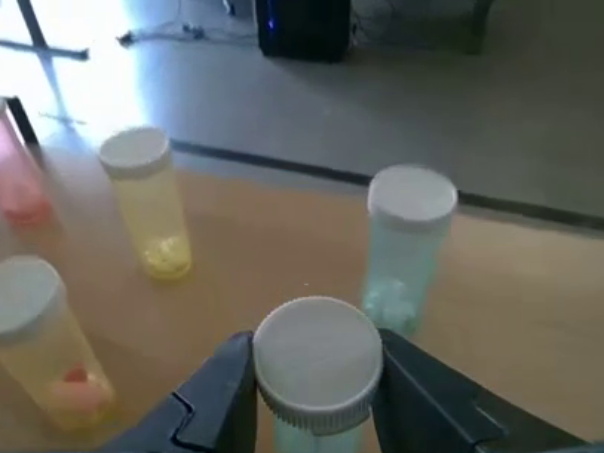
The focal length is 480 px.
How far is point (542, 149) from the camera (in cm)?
195.0
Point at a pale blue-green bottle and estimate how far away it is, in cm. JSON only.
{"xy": [411, 198], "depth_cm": 14.6}
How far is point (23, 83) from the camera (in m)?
2.556
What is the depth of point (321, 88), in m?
2.361
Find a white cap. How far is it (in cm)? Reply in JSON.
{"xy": [318, 346], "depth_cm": 9.4}
